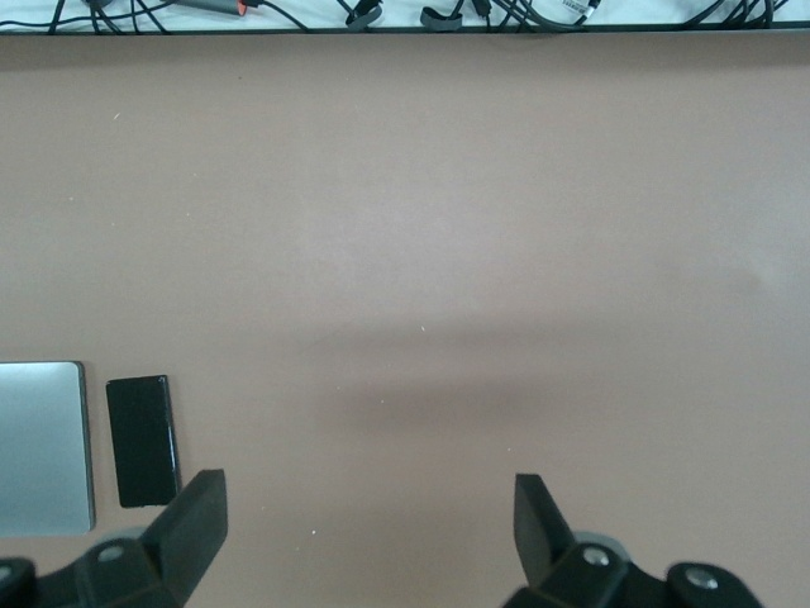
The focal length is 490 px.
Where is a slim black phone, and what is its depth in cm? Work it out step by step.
Location: (139, 402)
Edge pixels: (136, 378), (151, 504)
Size in pixels = √((151 - 136)² + (504 - 378)²) = 127 px
True size ≈ 15.5 cm
Distance = focal length × true size / size in pixels = 490 × 15.5 / 127 = 59.8 cm
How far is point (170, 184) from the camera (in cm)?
56.8
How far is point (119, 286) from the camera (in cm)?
57.6
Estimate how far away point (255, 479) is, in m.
0.591
